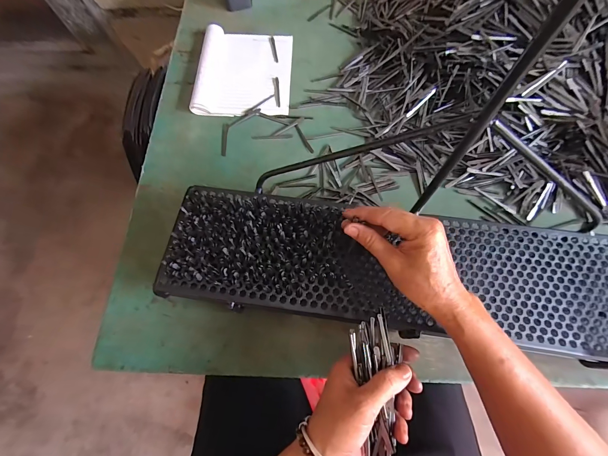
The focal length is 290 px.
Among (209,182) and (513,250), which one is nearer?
(513,250)

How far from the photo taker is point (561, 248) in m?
0.352

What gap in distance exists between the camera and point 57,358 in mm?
968

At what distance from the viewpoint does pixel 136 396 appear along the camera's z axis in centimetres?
88.8

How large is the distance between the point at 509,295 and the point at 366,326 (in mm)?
178

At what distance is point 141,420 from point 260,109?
3.185 ft

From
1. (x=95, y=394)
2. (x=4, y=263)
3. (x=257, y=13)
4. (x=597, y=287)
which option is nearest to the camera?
(x=597, y=287)

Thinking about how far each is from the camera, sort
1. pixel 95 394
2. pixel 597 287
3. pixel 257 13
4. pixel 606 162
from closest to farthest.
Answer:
pixel 597 287
pixel 606 162
pixel 257 13
pixel 95 394

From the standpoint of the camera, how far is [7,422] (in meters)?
0.873

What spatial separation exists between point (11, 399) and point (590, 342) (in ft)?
4.640

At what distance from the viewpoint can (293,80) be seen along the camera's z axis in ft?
1.778

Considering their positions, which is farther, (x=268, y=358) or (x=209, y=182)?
(x=209, y=182)

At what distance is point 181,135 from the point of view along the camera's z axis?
0.502 meters

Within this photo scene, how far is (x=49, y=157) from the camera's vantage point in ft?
4.052

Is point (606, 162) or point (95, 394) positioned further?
point (95, 394)

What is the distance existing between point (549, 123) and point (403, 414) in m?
0.494

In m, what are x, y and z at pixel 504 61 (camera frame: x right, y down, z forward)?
(0.317, -0.263, 0.454)

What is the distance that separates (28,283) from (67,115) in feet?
2.322

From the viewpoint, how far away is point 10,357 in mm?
948

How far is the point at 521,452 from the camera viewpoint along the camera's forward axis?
24.9 cm

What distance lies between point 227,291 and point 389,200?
27.2 cm

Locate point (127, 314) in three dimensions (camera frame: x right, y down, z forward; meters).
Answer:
(-0.238, 0.117, 0.390)

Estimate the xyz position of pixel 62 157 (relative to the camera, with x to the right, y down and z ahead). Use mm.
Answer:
(-1032, -300, 1232)
